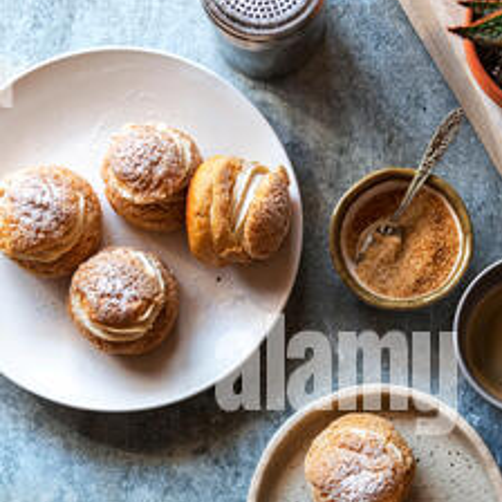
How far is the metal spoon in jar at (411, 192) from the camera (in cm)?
72.2
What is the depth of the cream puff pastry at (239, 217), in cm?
71.1
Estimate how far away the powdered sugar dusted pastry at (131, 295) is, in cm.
71.3
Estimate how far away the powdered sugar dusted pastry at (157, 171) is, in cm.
71.7
